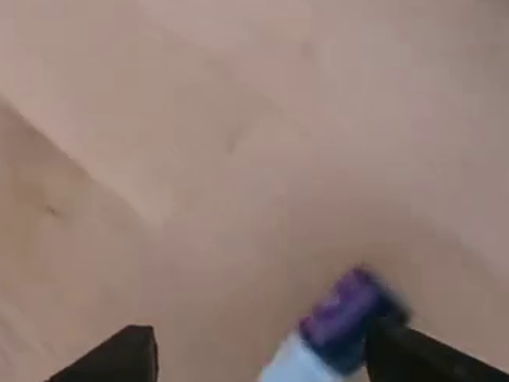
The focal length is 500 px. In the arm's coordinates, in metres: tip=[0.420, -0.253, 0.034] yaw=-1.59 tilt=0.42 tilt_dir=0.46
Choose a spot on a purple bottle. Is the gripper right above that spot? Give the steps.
Purple bottle: at (322, 351)
Going straight down, the gripper lands at: (276, 318)
Offset right in the picture ≈ 0.012 m
Offset up in the picture ≈ -0.008 m
Picture right, in the arm's axes = (cos(yaw), sin(yaw)) = (cos(-1.59), sin(-1.59)) = (-0.019, -1.000)
Picture up, in the arm's axes = (-sin(yaw), cos(yaw)) = (1.000, -0.019)
Move = offset right × picture right + offset up × picture up = 0.012 × (-0.019, -1.000) + (-0.008) × (1.000, -0.019) = (-0.008, -0.012) m
Goal = tip + move = (0.420, -0.253) + (-0.008, -0.012) = (0.412, -0.265) m
Length of the move = √((-0.008)² + (-0.012)²) = 0.014 m
Lined up (within 0.02 m)? 0.014 < 0.02, so yes
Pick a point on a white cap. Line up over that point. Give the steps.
White cap: at (297, 381)
Going straight down, the gripper lands at: (276, 318)
Offset right in the picture ≈ 0.006 m
Offset up in the picture ≈ -0.017 m
Picture right, in the arm's axes = (cos(yaw), sin(yaw)) = (cos(-1.59), sin(-1.59)) = (-0.019, -1.000)
Picture up, in the arm's axes = (-sin(yaw), cos(yaw)) = (1.000, -0.019)
Move = offset right × picture right + offset up × picture up = 0.006 × (-0.019, -1.000) + (-0.017) × (1.000, -0.019) = (-0.017, -0.006) m
Goal = tip + move = (0.420, -0.253) + (-0.017, -0.006) = (0.403, -0.259) m
Length of the move = √((-0.017)² + (-0.006)²) = 0.018 m
Already lined up (within 0.02 m)? 0.018 < 0.02, so yes
